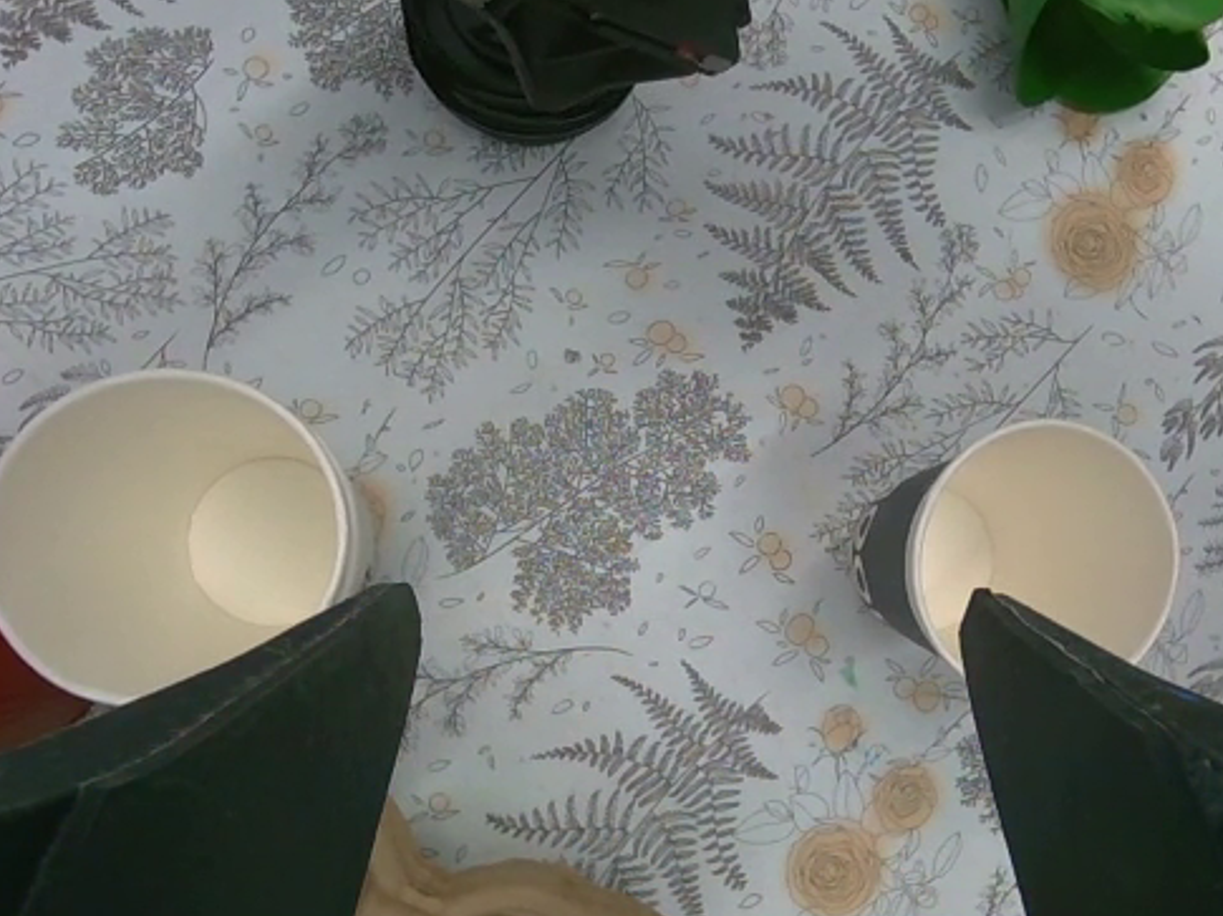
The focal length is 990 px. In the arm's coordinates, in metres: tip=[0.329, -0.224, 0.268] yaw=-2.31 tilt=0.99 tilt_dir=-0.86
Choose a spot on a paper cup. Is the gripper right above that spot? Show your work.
Paper cup: pixel (167, 521)
Going straight down, the gripper lands at: (588, 600)
Error right in the picture: about -0.145 m
Error up in the picture: about 0.027 m
Picture right, in the arm's axes = (cos(yaw), sin(yaw)) = (cos(-2.31), sin(-2.31)) = (-0.674, -0.739)
Picture up, in the arm's axes = (-sin(yaw), cos(yaw)) = (0.739, -0.674)
Move = error right * picture right + error up * picture up = -0.145 * (-0.674, -0.739) + 0.027 * (0.739, -0.674) = (0.118, 0.089) m
New position = tip + move = (0.329, -0.224) + (0.118, 0.089) = (0.447, -0.135) m
Distance to move = sqrt(0.118^2 + 0.089^2) = 0.148 m
Lined up (within 0.02 m)? 0.148 >= 0.02, so no
